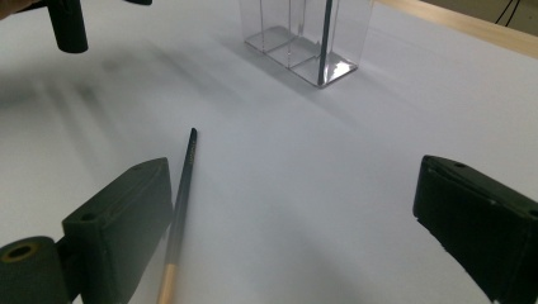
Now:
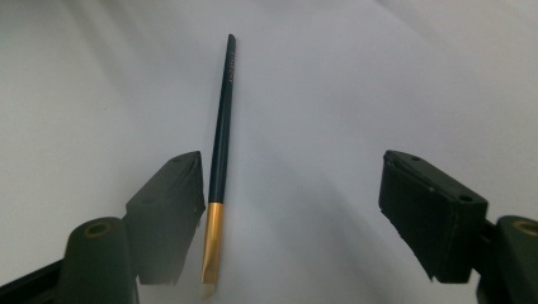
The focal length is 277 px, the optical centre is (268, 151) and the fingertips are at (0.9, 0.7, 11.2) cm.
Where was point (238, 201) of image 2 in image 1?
[199, 254]
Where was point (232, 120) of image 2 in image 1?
[192, 191]
